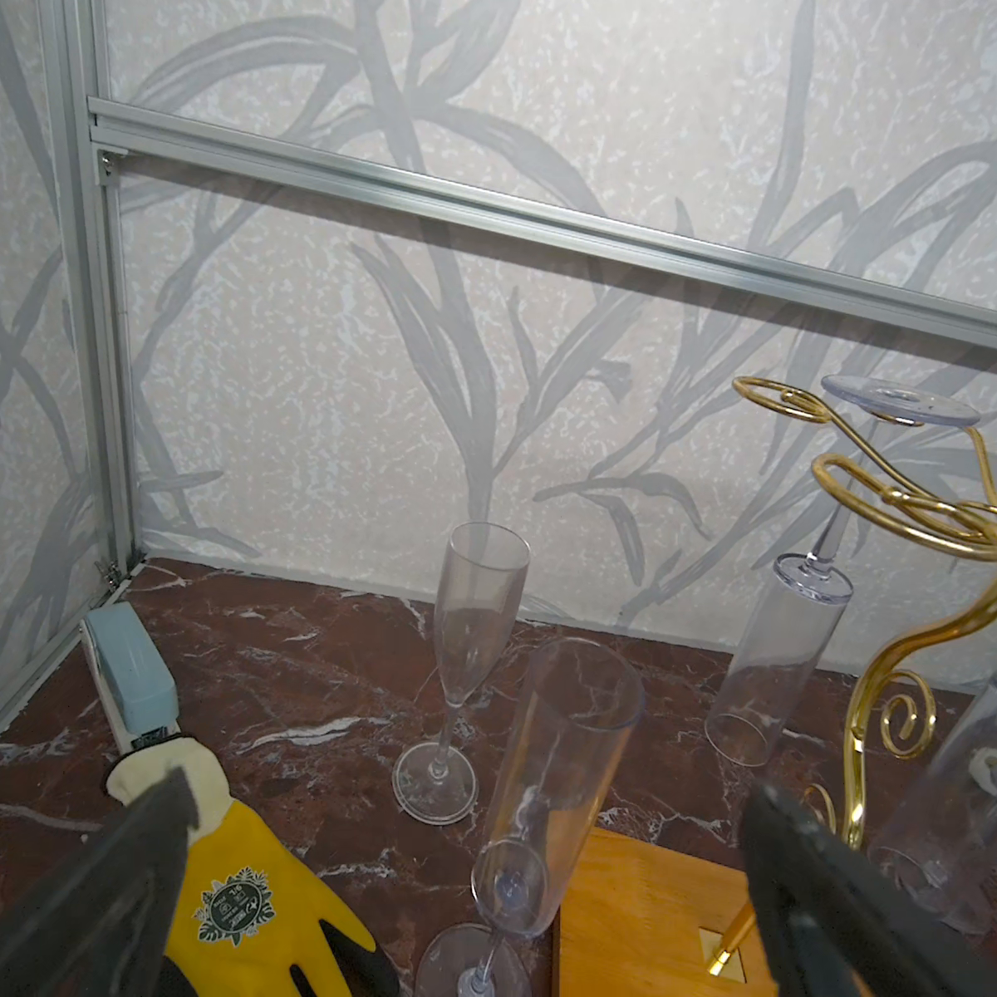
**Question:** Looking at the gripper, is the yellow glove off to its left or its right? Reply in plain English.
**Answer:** Left, as far as I can tell.

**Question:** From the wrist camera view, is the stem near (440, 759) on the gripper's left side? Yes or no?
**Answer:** Yes.

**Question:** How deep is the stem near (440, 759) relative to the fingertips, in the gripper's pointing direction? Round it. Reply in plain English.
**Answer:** 0.25m ahead.

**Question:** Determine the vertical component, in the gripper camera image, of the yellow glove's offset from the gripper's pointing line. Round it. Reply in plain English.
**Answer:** Should be 0.26m down.

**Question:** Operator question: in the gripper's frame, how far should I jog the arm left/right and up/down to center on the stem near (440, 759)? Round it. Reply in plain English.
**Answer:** It's 0.02m left and 0.30m down in the gripper's frame.

